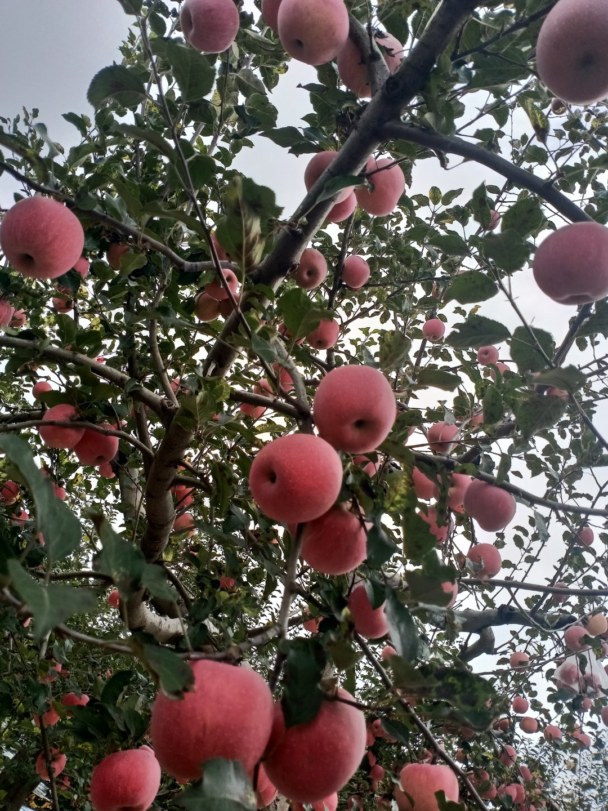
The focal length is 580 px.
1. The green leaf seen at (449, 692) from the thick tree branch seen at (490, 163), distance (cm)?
~47.9 centimetres.
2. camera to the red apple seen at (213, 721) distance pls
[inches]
~15.0 inches.
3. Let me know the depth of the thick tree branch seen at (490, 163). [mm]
~576 millimetres.
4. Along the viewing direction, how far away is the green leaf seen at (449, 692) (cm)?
~40.1 centimetres.
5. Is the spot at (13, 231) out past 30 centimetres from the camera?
Yes.
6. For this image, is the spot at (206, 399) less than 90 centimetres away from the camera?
Yes.
